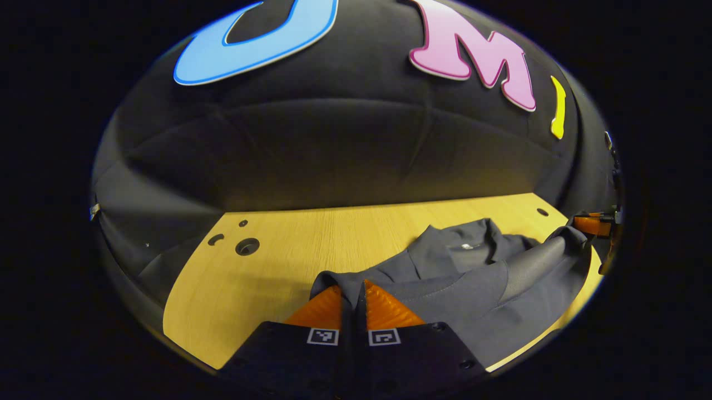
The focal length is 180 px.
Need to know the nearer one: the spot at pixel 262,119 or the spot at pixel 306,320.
spot at pixel 306,320
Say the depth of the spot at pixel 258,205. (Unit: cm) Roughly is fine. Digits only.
36
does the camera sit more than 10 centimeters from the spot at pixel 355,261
Yep.
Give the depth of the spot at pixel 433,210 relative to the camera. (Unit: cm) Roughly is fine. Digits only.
39
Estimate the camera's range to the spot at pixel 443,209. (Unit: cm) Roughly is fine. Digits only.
39
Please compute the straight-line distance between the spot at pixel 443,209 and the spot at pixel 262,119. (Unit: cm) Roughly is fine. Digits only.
42
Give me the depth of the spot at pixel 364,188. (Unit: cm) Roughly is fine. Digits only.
35
